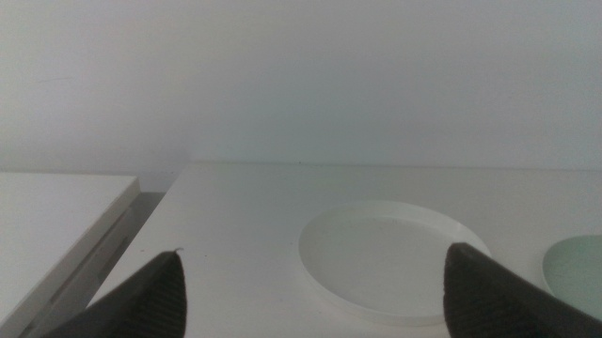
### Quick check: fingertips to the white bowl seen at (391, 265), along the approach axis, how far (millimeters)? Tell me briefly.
252mm or so.

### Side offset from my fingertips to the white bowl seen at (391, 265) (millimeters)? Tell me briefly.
Estimate: 85mm right.

